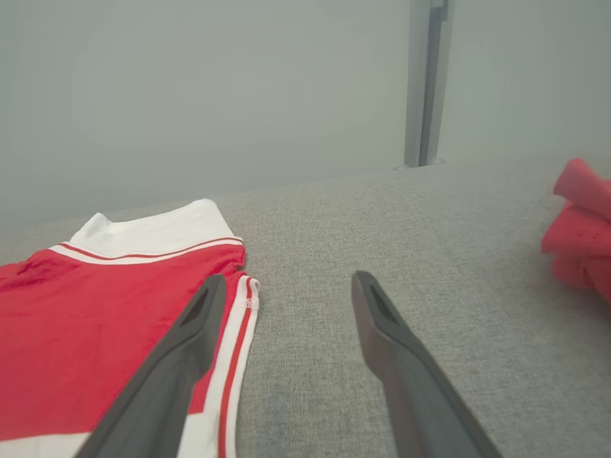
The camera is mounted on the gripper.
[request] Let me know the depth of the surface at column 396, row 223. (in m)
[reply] 0.242
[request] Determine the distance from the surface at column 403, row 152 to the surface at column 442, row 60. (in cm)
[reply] 15.7
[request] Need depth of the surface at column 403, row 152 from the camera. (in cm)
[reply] 59.4
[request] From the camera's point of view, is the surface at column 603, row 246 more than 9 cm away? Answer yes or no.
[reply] yes
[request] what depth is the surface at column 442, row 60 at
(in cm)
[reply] 51.6
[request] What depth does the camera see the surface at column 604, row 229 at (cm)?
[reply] 13.1
